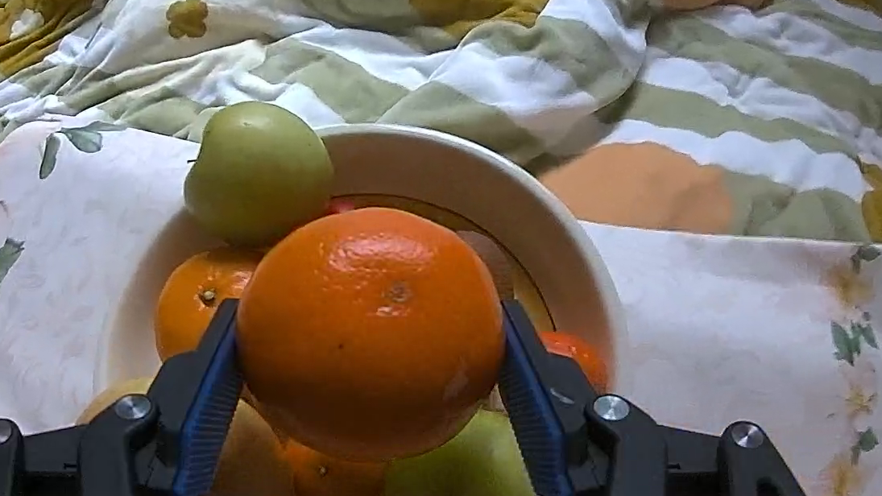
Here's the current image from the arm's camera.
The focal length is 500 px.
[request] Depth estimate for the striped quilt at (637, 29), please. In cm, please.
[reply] 48.1cm
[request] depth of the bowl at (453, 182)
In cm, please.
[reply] 20.2cm
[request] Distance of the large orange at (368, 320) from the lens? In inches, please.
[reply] 3.5in
